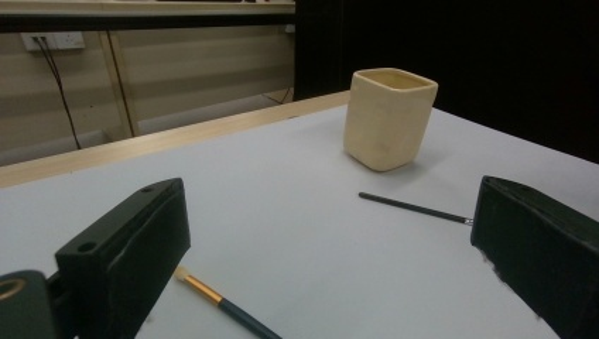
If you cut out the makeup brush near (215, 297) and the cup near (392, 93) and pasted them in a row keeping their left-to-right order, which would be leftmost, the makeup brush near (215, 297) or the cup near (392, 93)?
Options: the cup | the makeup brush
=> the makeup brush
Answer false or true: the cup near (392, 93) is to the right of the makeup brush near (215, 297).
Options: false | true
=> true
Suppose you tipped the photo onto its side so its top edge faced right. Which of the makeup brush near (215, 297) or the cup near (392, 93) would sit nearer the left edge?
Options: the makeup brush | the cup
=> the makeup brush
